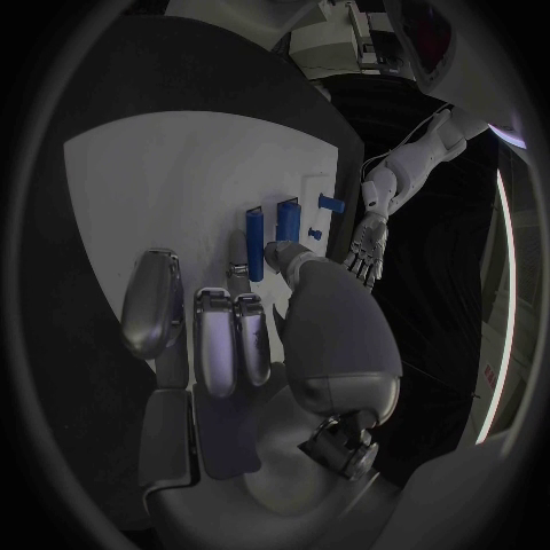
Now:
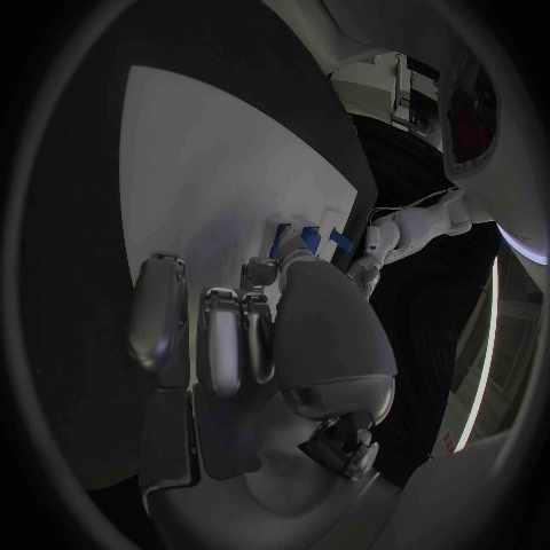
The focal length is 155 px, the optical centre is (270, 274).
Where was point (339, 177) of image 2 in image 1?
[311, 139]
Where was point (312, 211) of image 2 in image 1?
[289, 185]
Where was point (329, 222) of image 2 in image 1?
[312, 190]
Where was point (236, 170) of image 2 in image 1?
[186, 177]
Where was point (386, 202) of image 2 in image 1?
[375, 151]
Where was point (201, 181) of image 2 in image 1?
[153, 204]
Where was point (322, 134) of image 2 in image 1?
[275, 103]
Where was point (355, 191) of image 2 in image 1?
[336, 149]
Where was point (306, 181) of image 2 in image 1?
[271, 157]
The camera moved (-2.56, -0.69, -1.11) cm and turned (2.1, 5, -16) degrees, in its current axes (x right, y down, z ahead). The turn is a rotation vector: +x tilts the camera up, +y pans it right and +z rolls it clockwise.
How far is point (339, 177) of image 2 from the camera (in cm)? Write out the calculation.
In image 1: (311, 139)
Lens distortion: too large to triangulate
Depth: about 21.7 cm
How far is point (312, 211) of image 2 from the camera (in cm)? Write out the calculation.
In image 1: (289, 185)
Lens distortion: too large to triangulate
Depth: about 19.8 cm
